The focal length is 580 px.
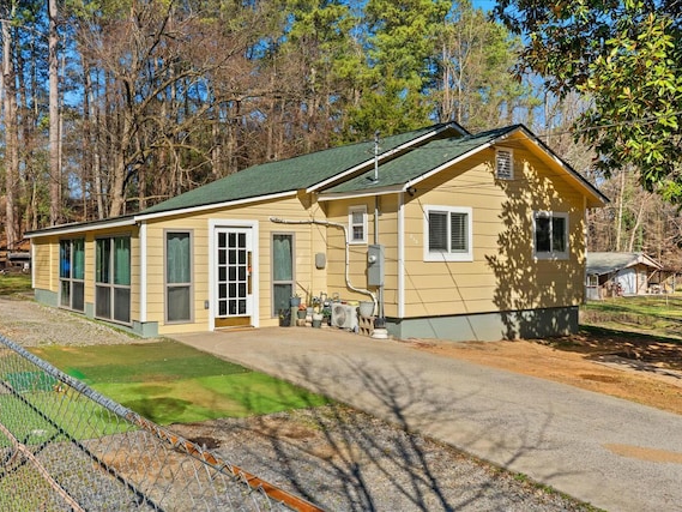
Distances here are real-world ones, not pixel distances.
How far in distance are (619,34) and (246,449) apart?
9110 millimetres

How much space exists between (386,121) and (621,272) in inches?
986

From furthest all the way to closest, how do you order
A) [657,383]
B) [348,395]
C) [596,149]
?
[596,149] → [657,383] → [348,395]

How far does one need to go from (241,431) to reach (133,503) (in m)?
2.40

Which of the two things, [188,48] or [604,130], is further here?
[188,48]

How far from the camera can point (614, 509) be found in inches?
155

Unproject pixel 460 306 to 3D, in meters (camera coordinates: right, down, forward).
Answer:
(2.59, 1.09, 12.64)

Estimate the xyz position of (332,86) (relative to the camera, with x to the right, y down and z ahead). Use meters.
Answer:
(-0.45, -9.09, 31.47)

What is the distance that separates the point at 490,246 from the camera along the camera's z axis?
13236 millimetres

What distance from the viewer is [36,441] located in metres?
5.04

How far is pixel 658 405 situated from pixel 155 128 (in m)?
25.6

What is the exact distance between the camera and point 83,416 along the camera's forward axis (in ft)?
18.5

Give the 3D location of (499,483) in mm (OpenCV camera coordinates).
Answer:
(1189, 1712, 4403)

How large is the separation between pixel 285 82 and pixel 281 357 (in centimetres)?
2082

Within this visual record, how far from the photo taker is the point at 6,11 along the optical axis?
1367 inches

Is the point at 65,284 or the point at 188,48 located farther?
the point at 188,48

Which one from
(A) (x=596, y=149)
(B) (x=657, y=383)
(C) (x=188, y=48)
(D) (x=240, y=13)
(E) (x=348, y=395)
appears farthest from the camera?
(D) (x=240, y=13)

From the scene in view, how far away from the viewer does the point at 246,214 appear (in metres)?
12.3

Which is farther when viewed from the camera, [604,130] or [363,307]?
[363,307]

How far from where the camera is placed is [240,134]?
30.0 metres

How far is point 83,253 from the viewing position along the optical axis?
47.4 ft

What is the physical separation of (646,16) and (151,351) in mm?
10110

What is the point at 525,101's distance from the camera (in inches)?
1355
